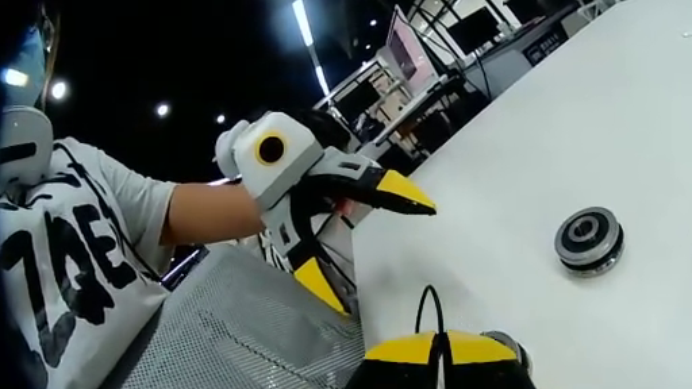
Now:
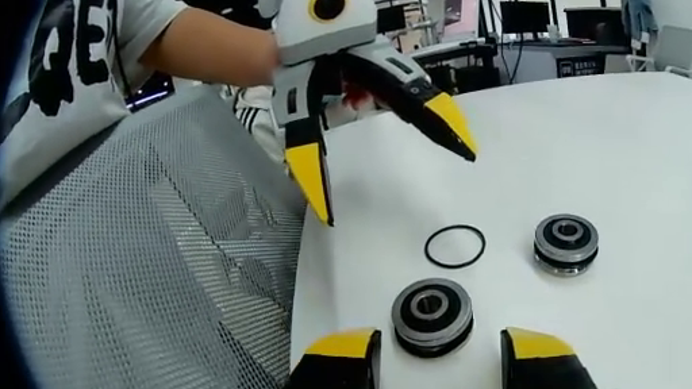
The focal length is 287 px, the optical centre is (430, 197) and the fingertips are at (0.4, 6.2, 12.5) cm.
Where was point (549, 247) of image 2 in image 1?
[573, 255]
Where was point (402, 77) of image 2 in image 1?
[354, 175]
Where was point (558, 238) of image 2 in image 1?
[578, 241]
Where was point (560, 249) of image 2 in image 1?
[584, 251]
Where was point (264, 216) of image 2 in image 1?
[335, 330]
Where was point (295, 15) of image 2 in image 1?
[252, 169]
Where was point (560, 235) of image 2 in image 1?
[578, 238]
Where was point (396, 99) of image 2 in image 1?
[360, 194]
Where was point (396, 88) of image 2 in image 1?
[353, 187]
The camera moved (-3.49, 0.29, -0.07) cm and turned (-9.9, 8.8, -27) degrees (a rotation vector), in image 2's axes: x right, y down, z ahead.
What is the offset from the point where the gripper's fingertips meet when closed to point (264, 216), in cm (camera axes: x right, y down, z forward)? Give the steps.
Same point in image 1: (335, 330)
Lens distortion: too large to triangulate
Estimated depth ≈ 23.3 cm
Right of the camera ≈ -15.3 cm
Down from the camera ≈ 1.8 cm
From the fingertips = (right, down, depth) - fingertips = (-15.3, 1.8, 23.3) - (0.4, 6.2, 12.5) = (-15.7, -4.4, 10.8) cm
Between the fingers? no
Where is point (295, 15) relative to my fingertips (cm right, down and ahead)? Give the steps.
Same point in image 1: (252, 169)
Lens distortion: significant, but it mostly cancels in the depth
With the camera's turn undone = (252, 169) rotated by (9.9, -8.8, 27) degrees = (224, 8)
Parallax in x = 224 - 295 = -71 px
Pixels from centre = 224 - 430 = -206 px
Depth = (focal length · move right - pixels from centre · move ahead) / parallax = (287 · (-3.49) - (-206) · (-0.07)) / (-71) = (-1001.63 - 14.42) / (-71) = -1016.05 / (-71) = 14.3 cm
Right of the camera ≈ -8.8 cm
Down from the camera ≈ -11.8 cm
From the fingertips = (right, down, depth) - fingertips = (-8.8, -11.8, 14.3) - (0.4, 6.2, 12.5) = (-9.2, -18.0, 1.8) cm
Between the fingers? no
